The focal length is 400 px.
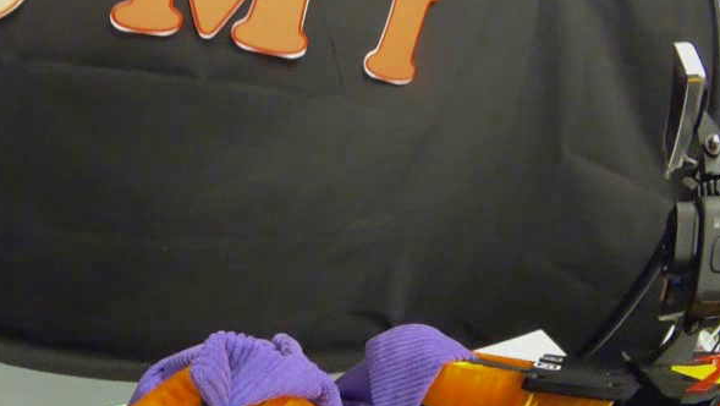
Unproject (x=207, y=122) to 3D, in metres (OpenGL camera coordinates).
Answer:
(-0.262, 0.161, -0.631)

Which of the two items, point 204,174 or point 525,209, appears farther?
point 525,209

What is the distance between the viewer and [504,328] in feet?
4.92

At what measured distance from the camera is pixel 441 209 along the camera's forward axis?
1.00 meters

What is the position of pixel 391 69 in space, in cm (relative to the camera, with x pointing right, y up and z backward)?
(7.8, 29.6, -74.4)

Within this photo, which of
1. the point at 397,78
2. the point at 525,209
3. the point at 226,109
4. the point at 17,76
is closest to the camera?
the point at 17,76

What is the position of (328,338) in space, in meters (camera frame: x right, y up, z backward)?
(-0.075, -0.480, -1.170)

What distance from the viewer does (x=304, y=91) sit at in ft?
2.26

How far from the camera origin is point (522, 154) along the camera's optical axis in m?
1.01

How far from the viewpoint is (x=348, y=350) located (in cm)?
125.9

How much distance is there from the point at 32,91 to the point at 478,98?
90.8cm

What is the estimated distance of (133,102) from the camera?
539mm

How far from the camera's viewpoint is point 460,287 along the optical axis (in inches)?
48.29

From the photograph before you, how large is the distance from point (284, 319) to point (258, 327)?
75 mm

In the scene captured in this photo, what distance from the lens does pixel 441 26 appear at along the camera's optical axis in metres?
0.73

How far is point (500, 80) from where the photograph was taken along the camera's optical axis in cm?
86.2

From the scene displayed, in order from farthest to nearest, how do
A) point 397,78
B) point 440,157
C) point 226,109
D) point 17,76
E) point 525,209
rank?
point 525,209, point 440,157, point 397,78, point 226,109, point 17,76

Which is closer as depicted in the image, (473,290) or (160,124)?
(160,124)

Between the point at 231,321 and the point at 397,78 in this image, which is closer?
the point at 397,78

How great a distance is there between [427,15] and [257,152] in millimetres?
471

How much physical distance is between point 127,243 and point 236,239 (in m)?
0.23

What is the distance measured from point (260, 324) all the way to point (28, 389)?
0.72 m

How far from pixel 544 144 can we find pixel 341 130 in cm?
63.8
